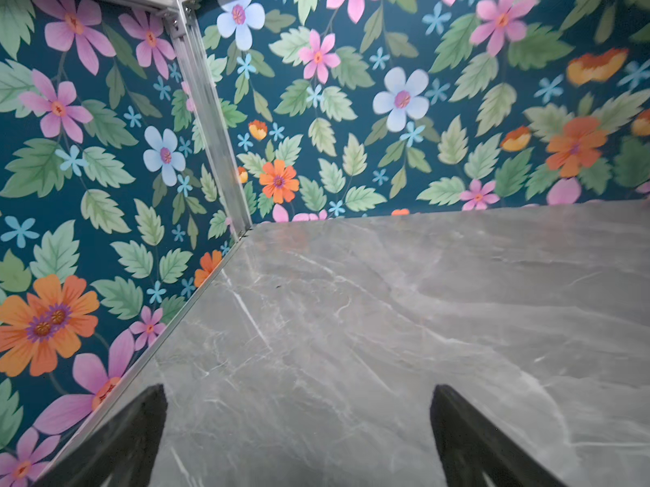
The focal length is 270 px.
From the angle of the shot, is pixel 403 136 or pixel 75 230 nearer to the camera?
pixel 75 230

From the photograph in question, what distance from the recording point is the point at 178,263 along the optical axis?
17.74 inches

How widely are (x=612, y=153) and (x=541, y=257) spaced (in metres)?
0.240

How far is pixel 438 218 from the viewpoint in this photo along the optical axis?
48.4cm

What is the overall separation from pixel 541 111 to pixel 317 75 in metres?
0.350

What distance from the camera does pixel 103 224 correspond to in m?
0.331

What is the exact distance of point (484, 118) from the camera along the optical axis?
460 millimetres

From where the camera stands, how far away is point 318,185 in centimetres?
55.9

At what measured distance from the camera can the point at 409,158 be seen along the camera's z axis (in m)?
0.507

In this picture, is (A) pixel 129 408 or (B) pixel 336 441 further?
(B) pixel 336 441

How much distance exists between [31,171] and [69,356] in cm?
19.4

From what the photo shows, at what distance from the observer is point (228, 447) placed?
0.212m

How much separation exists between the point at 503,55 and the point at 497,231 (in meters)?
0.239

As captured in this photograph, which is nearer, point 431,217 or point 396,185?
point 431,217

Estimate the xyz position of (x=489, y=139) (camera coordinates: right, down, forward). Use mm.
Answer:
(266, -159, 473)

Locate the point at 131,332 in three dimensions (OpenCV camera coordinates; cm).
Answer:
(-27.2, 11.7, 35.8)

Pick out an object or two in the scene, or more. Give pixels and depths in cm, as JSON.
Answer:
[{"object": "counter", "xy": [390, 315], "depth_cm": 30.9}]

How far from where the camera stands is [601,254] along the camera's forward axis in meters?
0.351
